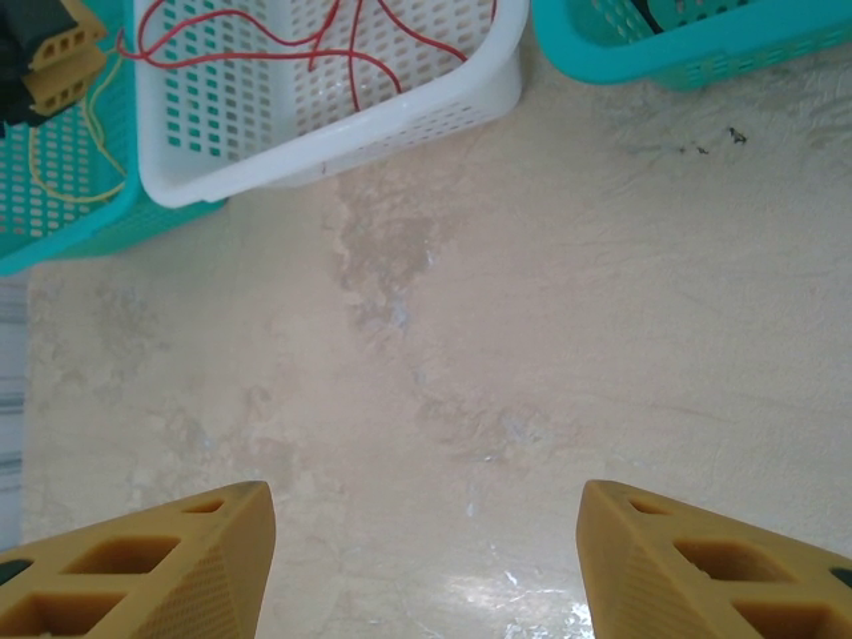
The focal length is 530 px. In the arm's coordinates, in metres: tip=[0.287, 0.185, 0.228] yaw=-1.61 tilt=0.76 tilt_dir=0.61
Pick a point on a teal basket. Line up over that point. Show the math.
Teal basket: at (788, 33)
Going straight down, the gripper lands at: (633, 419)
Gap right in the picture ≈ 0.070 m
Gap up in the picture ≈ 0.130 m
Picture right, in the arm's axes = (cos(yaw), sin(yaw)) = (cos(-1.61), sin(-1.61)) = (-0.039, -0.999)
Picture up, in the arm's axes = (-sin(yaw), cos(yaw)) = (0.999, -0.039)
Move = gap right * picture right + gap up * picture up = 0.070 * (-0.039, -0.999) + 0.130 * (0.999, -0.039) = (0.127, -0.075) m
Target = tip + move = (0.287, 0.185) + (0.127, -0.075) = (0.414, 0.110) m
Length of the move = sqrt(0.127^2 + (-0.075)^2) = 0.147 m
Lined up before the move (within 0.02 m)? 0.147 >= 0.02, so no
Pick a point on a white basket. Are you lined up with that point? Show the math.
White basket: at (226, 127)
Going straight down, the gripper lands at: (633, 419)
Gap right in the picture ≈ -0.258 m
Gap up in the picture ≈ 0.203 m
Picture right, in the arm's axes = (cos(yaw), sin(yaw)) = (cos(-1.61), sin(-1.61)) = (-0.039, -0.999)
Picture up, in the arm's axes = (-sin(yaw), cos(yaw)) = (0.999, -0.039)
Move = gap right * picture right + gap up * picture up = -0.258 * (-0.039, -0.999) + 0.203 * (0.999, -0.039) = (0.213, 0.250) m
Target = tip + move = (0.287, 0.185) + (0.213, 0.250) = (0.500, 0.435) m
Length of the move = sqrt(0.213^2 + 0.250^2) = 0.328 m
Lined up (within 0.02 m)? 0.328 >= 0.02, so no
